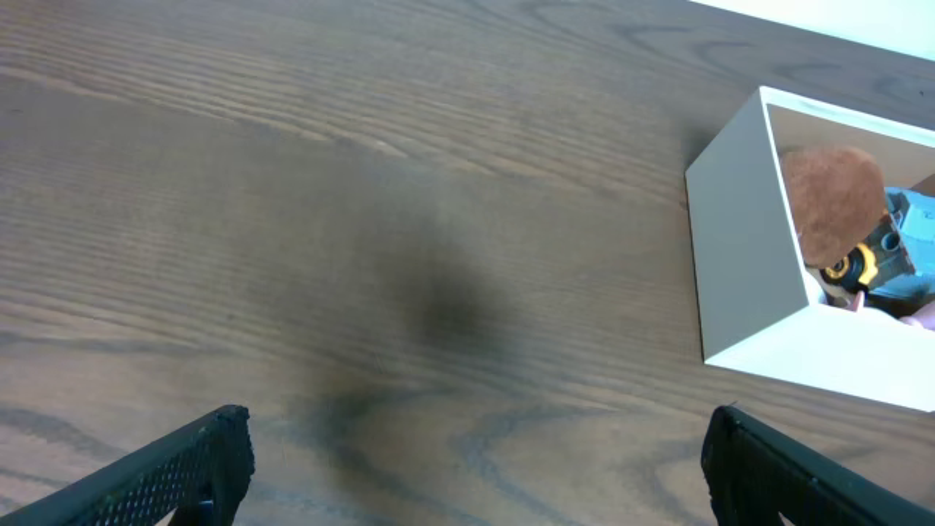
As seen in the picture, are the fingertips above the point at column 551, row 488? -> Yes.
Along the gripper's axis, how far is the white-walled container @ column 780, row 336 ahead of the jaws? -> 16.9 cm.
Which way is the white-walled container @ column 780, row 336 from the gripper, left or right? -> Right.
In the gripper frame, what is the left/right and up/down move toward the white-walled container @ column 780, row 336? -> 19.0 cm to the right, 9.4 cm down.
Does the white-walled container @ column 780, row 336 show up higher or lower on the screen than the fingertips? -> Higher.
